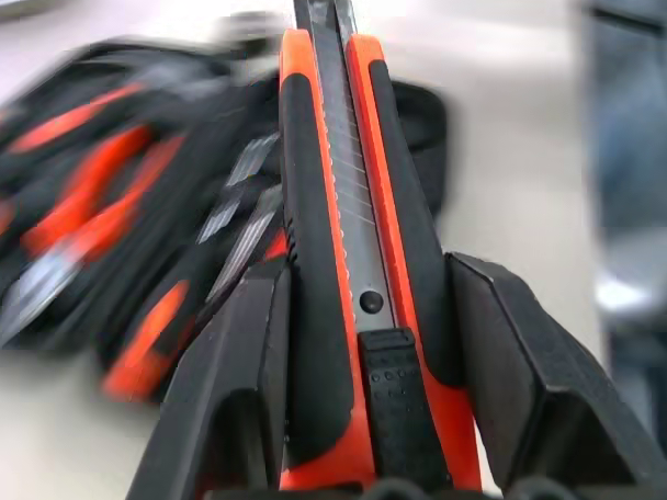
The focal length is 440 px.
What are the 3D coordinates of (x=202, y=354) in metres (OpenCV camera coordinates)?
(-0.019, 0.016, 0.064)

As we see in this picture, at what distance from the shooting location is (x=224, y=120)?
0.918 feet

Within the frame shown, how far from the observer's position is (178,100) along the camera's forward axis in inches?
11.87

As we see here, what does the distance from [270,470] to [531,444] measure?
38mm

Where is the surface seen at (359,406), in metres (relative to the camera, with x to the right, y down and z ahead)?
(0.004, 0.027, 0.075)

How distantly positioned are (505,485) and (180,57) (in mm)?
353

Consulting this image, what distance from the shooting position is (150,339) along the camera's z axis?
0.190m

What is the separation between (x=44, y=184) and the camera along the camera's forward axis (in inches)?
9.82

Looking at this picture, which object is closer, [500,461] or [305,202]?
[500,461]

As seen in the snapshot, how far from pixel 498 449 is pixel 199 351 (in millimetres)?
49

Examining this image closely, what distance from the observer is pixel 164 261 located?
21.8 cm

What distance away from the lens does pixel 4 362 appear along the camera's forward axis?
0.682ft

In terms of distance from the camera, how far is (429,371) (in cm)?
8.0

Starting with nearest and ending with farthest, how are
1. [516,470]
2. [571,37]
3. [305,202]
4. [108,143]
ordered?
1. [516,470]
2. [305,202]
3. [108,143]
4. [571,37]

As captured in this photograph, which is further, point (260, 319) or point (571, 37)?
point (571, 37)

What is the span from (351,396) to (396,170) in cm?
5.4

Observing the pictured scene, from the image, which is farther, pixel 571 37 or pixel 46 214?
pixel 571 37

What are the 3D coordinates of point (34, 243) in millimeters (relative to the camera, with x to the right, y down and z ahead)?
(-157, -3, 226)

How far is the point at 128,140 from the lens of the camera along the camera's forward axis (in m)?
0.275

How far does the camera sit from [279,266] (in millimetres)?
84

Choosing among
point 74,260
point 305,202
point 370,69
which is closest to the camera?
point 305,202

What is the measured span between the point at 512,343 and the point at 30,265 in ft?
0.770

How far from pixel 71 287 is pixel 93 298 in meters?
0.018
